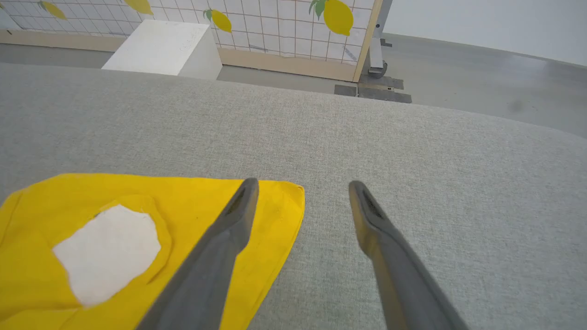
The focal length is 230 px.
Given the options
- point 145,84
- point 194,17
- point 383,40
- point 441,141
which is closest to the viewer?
point 441,141

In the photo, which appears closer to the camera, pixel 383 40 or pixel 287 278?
pixel 287 278

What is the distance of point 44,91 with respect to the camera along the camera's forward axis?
0.235m

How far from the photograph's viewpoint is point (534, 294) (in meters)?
0.150

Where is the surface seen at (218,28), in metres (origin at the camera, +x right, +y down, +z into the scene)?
(-0.221, -0.404, 0.664)

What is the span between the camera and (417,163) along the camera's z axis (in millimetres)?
201

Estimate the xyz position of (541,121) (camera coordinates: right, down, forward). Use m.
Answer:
(0.774, -0.137, 0.674)

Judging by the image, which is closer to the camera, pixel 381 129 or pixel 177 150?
pixel 177 150

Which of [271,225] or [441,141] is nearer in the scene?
[271,225]

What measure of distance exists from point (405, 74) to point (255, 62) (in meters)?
0.510

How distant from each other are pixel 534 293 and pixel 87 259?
311 mm

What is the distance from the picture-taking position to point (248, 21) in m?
0.631

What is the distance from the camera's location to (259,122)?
218 millimetres

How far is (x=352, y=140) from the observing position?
21.1 centimetres

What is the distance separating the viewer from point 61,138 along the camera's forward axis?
19.9 centimetres

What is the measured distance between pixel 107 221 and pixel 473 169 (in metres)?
0.302

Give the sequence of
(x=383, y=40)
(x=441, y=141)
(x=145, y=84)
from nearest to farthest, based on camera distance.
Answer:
(x=441, y=141)
(x=145, y=84)
(x=383, y=40)

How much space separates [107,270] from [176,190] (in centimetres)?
6.6

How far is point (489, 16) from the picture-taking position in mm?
659

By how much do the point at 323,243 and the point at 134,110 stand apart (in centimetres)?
21.8

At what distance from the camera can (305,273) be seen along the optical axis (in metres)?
0.151

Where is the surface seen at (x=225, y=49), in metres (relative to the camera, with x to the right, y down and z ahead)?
(-0.217, -0.370, 0.720)

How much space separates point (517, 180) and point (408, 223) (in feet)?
0.402
